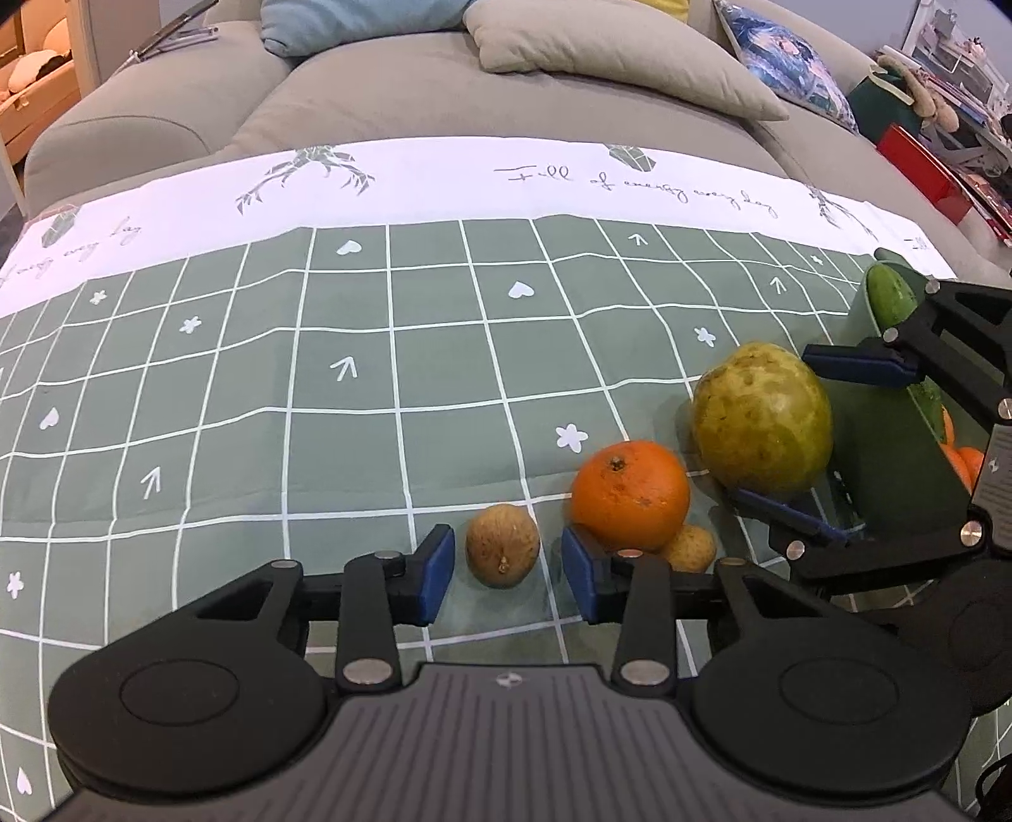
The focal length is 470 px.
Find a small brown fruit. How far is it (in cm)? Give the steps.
Location: (502, 545)
Opposite edges: (465, 546), (541, 546)
Size in pixels = 541 - 465 = 76 px
Physical size ≈ 2.6 cm
Depth = focal length × physical size / size in pixels = 470 × 2.6 / 76 = 16.1 cm
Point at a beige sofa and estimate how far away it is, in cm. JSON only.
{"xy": [442, 95], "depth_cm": 42.3}
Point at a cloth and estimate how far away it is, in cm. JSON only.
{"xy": [315, 379], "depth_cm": 20.3}
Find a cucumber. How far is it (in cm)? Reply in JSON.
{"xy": [889, 293], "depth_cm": 16.9}
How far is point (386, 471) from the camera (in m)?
0.183
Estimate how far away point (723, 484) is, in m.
0.185
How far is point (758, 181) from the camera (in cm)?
41.3
